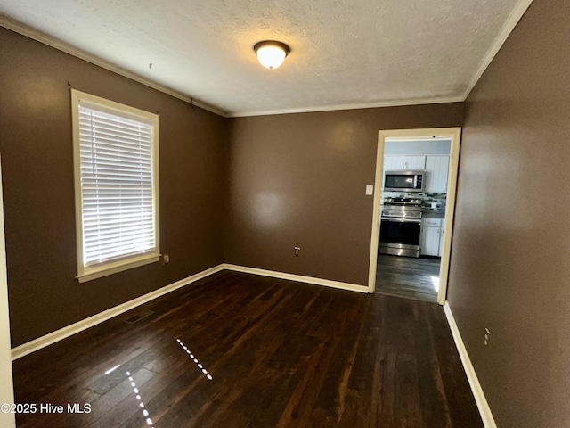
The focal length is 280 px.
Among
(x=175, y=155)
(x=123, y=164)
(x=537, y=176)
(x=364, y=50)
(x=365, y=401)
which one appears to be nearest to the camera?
(x=537, y=176)

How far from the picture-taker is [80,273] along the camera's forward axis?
255 centimetres

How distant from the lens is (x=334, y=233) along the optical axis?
3932mm

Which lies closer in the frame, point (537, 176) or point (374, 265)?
point (537, 176)

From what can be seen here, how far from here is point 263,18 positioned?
1.85m

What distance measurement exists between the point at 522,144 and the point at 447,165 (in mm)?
4534

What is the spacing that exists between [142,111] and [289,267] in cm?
273

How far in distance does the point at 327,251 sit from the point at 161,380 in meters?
2.56

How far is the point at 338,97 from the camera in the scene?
3402mm

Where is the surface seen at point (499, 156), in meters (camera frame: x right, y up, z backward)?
(1.42, 0.38, -1.87)

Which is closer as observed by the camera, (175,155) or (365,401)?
(365,401)

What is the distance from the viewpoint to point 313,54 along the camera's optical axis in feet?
7.62

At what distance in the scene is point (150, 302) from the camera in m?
3.21

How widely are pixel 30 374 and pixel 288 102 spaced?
356 cm

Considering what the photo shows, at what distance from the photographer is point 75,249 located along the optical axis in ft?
8.20

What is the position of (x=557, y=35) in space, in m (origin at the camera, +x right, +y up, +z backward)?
(1.19, 0.78, -1.23)

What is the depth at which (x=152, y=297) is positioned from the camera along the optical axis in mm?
3311

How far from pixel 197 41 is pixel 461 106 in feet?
9.51

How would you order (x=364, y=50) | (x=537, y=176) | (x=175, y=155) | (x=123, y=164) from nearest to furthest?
1. (x=537, y=176)
2. (x=364, y=50)
3. (x=123, y=164)
4. (x=175, y=155)

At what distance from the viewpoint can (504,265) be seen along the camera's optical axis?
1.64 m

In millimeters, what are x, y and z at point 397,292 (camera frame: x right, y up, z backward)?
(1521, -1052, -3816)

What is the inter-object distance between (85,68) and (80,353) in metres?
2.39
